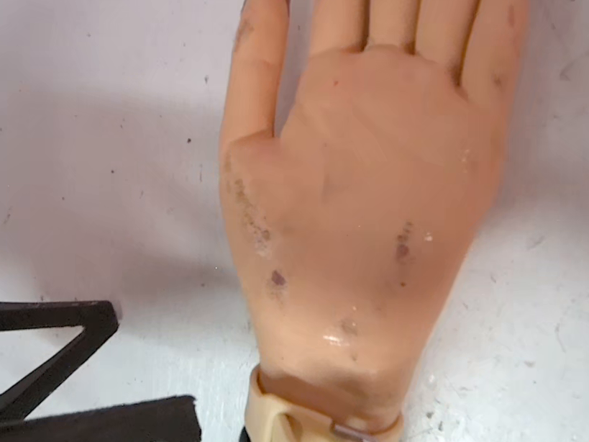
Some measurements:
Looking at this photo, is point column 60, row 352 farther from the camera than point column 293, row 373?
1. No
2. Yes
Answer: 2. Yes
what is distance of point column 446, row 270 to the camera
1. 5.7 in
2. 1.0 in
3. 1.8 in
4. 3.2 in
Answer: 1. 5.7 in
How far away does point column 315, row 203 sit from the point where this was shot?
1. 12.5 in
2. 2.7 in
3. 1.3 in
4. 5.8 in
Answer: 4. 5.8 in
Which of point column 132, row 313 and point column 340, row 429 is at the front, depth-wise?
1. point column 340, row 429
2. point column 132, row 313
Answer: 1. point column 340, row 429
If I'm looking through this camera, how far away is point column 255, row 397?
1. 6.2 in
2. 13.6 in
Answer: 1. 6.2 in
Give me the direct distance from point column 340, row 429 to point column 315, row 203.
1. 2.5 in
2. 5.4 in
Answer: 1. 2.5 in
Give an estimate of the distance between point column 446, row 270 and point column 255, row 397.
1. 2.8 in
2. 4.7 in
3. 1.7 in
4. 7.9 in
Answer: 1. 2.8 in
